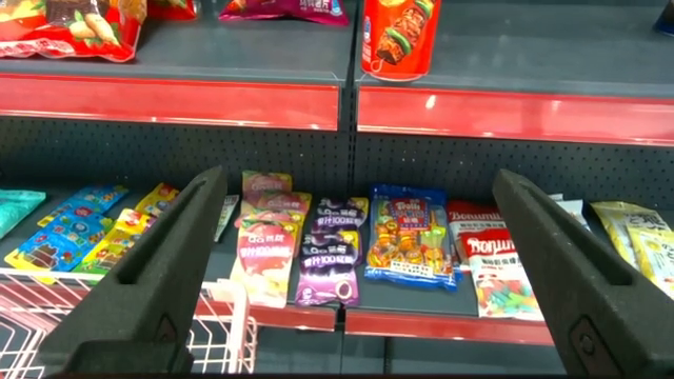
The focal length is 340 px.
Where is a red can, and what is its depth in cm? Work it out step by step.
Pixel: (401, 20)
Endpoints: (363, 37), (433, 41)
Size in the image = √((433 - 363)² + (41 - 37)²) = 70 px
Actual size ≈ 6.1 cm
Distance from the camera = focal length · actual size / size in the image = 340 · 6.1 / 70 = 29.6 cm
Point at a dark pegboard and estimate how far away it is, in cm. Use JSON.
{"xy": [591, 172], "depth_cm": 72.4}
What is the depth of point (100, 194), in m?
0.76
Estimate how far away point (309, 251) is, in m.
0.66
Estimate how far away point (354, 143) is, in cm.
70.2
